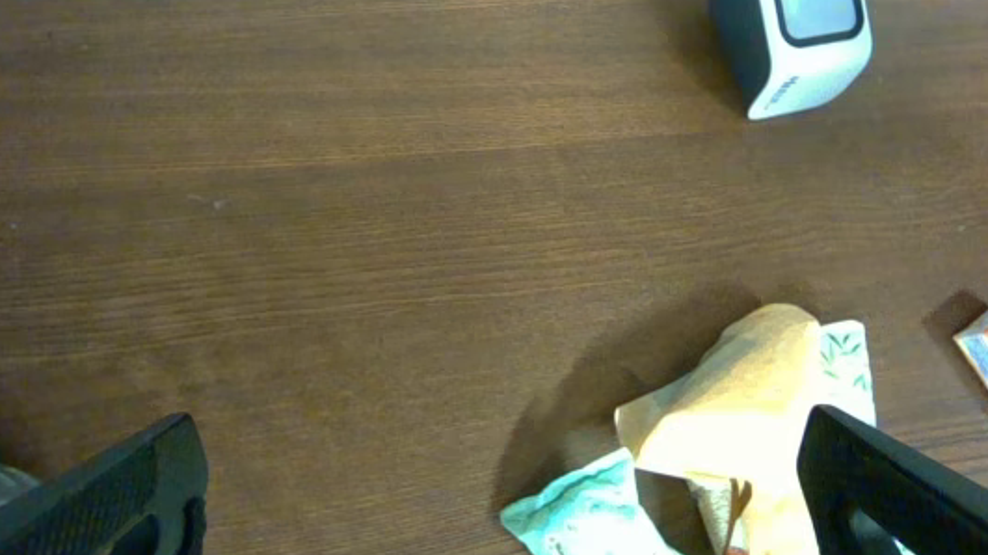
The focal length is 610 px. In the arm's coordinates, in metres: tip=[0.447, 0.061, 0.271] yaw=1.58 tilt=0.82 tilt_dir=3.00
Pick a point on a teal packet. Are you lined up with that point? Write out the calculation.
Teal packet: at (581, 524)
Where the gripper would land if lowered vertically: (429, 448)
Error right in the picture ≈ 0.083 m
Error up in the picture ≈ -0.039 m
Picture right, in the arm's axes = (cos(yaw), sin(yaw)) = (cos(1.58), sin(1.58)) = (-0.009, 1.000)
Picture up, in the arm's axes = (-sin(yaw), cos(yaw)) = (-1.000, -0.009)
Move = error right × picture right + error up × picture up = 0.083 × (-0.009, 1.000) + (-0.039) × (-1.000, -0.009) = (0.038, 0.083) m
Goal = tip + move = (0.447, 0.061) + (0.038, 0.083) = (0.485, 0.144) m
Length of the move = √(0.038² + 0.083²) = 0.091 m
Lined up (within 0.02 m)? 0.091 ≥ 0.02, so no
